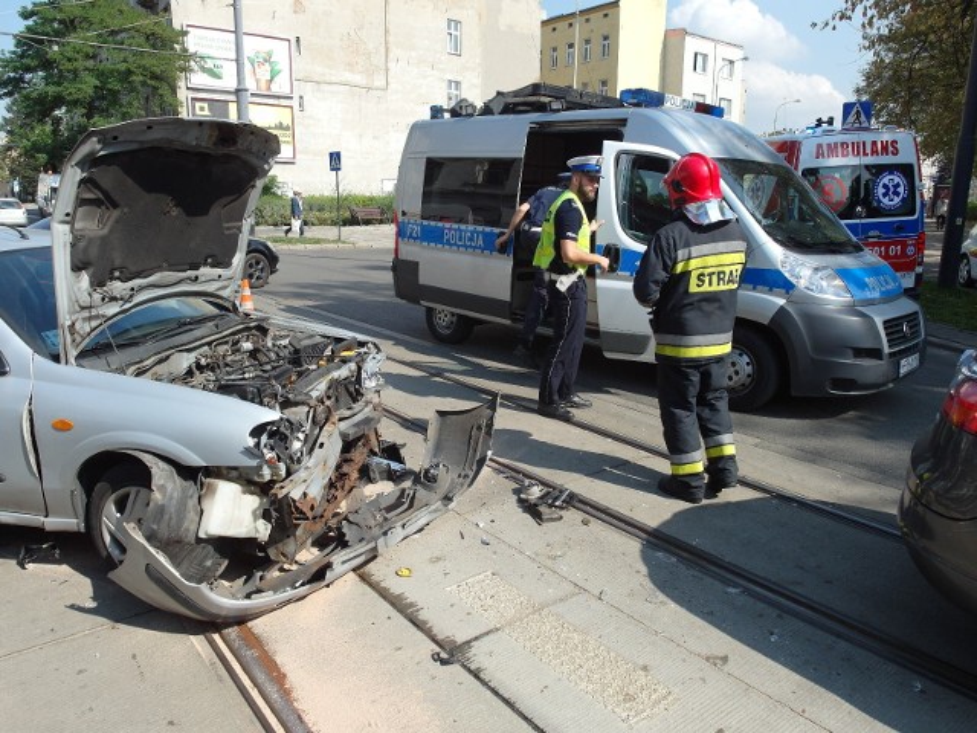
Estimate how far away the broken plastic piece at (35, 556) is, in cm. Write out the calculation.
Endpoints: (16, 562), (60, 550)
Physical size ~ 23.7 cm
Apparent size = sqrt((60 - 16)**2 + (562 - 550)**2) = 46 px
Focal length ~ 760 px
Distance = focal length * physical size / apparent size = 760 * 23.7 / 46 = 391.6 cm
